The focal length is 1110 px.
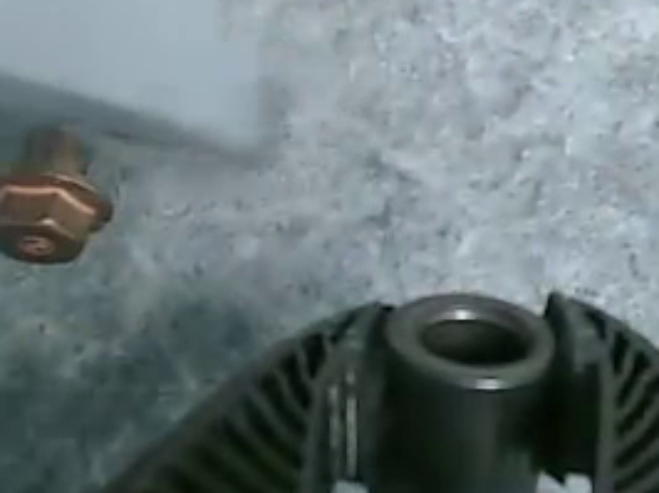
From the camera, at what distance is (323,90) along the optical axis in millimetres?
208

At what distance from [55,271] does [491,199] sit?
0.242ft

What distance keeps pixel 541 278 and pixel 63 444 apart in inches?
3.10

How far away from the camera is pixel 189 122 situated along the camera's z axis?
131 mm

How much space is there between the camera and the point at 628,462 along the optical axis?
0.330 ft

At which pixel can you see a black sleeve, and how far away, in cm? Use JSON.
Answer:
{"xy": [454, 481], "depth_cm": 11.9}

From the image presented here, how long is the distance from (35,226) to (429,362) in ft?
0.308

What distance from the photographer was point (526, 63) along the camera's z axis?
0.206 meters

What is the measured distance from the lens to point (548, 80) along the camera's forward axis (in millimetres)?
204

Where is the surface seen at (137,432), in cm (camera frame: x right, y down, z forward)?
(-2.9, 2.8, 18.5)

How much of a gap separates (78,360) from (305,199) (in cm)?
4.4

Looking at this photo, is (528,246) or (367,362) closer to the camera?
(367,362)

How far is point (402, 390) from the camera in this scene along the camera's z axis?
0.117 m

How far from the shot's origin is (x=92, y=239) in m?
0.200

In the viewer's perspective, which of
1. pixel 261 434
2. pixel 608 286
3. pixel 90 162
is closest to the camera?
pixel 261 434

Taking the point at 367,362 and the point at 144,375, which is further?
the point at 144,375

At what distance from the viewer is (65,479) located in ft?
0.601

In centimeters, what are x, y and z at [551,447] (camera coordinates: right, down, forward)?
(2.4, 2.2, 12.1)
